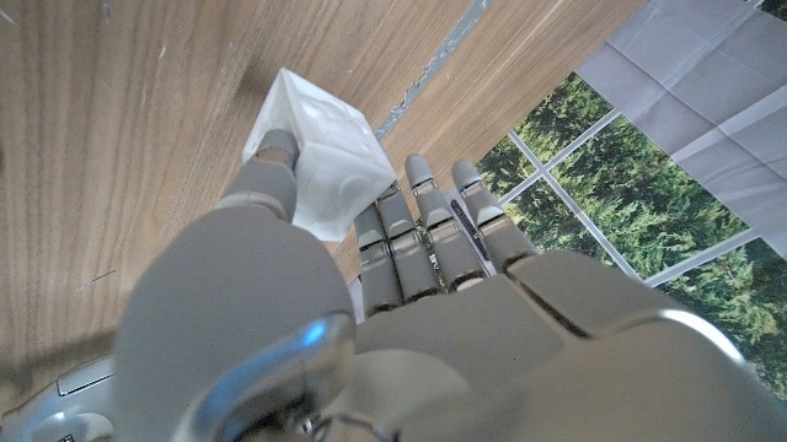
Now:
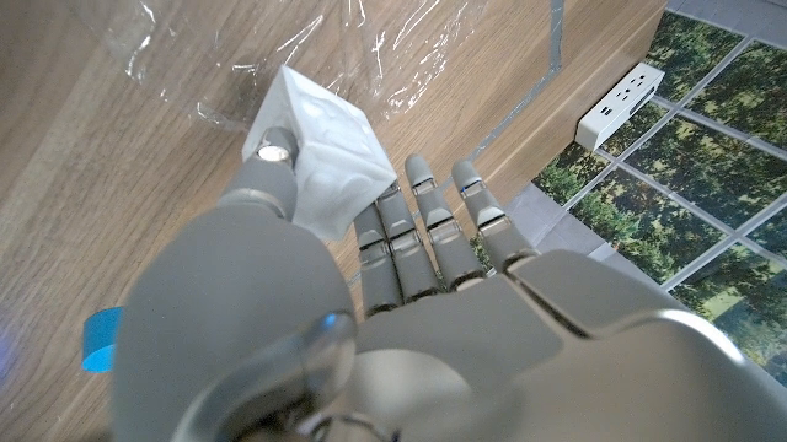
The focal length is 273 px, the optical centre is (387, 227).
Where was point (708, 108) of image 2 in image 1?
out of view
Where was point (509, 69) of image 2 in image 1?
out of view
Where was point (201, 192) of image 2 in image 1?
out of view
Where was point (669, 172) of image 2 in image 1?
out of view
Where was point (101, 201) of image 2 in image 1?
out of view
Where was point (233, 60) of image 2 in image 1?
out of view
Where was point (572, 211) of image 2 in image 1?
out of view
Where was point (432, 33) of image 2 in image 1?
out of view
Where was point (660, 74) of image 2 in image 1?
out of view
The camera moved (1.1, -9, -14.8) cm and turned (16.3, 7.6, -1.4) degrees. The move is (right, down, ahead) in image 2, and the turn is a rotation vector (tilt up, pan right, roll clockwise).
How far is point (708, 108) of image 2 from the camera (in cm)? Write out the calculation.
Match in image 1: out of view, so can't triangulate
Estimated depth ≈ 49.4 cm
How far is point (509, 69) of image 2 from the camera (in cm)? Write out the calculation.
Match in image 1: out of view, so can't triangulate
Estimated depth ≈ 32.7 cm
